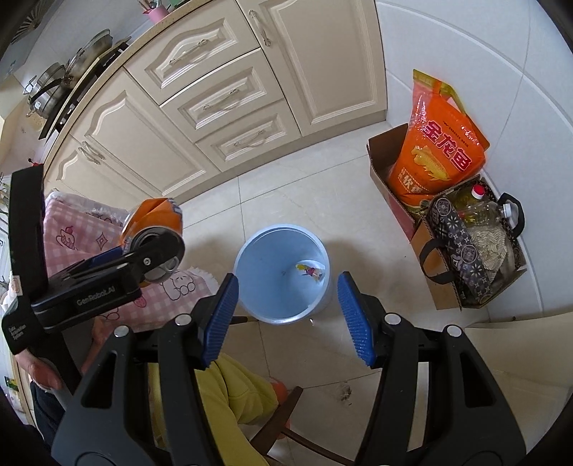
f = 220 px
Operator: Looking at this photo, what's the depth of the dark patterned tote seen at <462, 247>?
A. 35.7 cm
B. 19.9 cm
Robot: A
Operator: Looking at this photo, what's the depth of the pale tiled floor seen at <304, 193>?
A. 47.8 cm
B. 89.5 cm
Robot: B
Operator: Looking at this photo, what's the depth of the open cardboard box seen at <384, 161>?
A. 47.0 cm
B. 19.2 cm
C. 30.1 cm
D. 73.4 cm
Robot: D
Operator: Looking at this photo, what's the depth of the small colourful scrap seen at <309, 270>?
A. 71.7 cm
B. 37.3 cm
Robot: A
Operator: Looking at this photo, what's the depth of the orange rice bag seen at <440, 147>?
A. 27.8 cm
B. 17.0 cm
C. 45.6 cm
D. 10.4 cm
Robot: C
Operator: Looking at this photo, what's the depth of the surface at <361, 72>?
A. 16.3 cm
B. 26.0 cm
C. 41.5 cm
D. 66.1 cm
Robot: D
